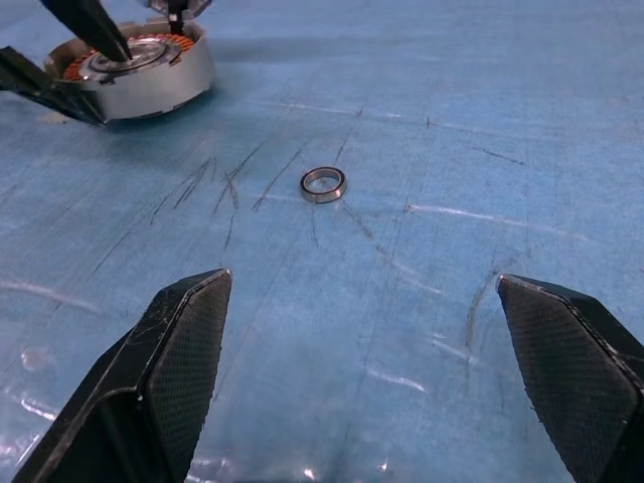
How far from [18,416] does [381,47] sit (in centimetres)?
26.7

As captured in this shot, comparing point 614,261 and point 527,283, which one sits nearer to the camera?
point 527,283

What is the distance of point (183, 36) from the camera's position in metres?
0.25

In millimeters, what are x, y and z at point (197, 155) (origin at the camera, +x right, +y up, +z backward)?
(-62, 46, -205)

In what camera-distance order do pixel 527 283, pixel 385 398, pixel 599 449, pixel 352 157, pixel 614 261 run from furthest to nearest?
pixel 352 157 > pixel 614 261 > pixel 385 398 > pixel 527 283 > pixel 599 449

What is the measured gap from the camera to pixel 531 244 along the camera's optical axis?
14.2 centimetres

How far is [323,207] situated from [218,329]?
3.36 inches

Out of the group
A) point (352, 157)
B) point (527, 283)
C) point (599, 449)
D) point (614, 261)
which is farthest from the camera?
point (352, 157)

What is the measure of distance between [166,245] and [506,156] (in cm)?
15.1

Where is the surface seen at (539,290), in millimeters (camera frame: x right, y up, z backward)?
(48, -10, -85)

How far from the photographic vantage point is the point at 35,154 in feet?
0.74

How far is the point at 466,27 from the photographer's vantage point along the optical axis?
0.27m

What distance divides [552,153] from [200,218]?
156mm

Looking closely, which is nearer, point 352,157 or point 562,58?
point 352,157

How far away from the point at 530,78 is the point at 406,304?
161 mm

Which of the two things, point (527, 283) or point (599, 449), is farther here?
point (527, 283)

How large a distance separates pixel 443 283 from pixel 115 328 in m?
0.12

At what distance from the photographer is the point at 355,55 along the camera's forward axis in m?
0.26

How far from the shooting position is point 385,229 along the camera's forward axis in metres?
0.15

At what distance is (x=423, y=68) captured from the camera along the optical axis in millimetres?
236

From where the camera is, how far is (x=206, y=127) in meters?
0.22

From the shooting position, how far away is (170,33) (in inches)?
9.83

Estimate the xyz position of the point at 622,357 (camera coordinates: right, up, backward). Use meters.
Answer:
(0.048, -0.018, -0.063)
